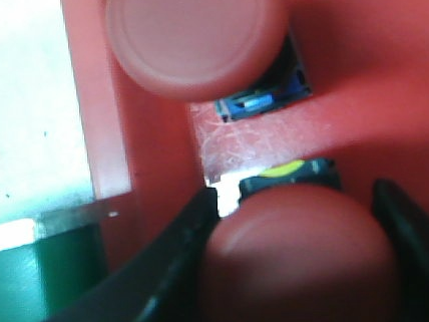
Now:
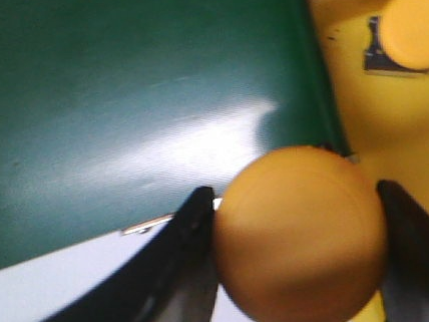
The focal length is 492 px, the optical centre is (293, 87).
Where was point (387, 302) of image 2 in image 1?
on the gripper
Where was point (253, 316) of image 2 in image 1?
moved
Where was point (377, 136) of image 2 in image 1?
out of view
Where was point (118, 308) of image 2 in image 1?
on the gripper
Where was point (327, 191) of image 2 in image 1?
moved
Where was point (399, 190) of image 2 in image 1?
on the gripper
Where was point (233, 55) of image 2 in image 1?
out of view
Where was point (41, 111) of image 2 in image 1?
out of view
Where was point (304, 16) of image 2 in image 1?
out of view
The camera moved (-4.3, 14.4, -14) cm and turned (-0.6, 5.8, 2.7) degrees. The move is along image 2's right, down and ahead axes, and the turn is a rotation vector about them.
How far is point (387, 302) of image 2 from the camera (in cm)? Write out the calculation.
Match in image 1: it moves with the camera, so can't triangulate
Estimated depth: about 10.4 cm
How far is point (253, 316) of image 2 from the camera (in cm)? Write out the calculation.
Match in image 1: it moved, so can't triangulate
Estimated depth: about 9.8 cm
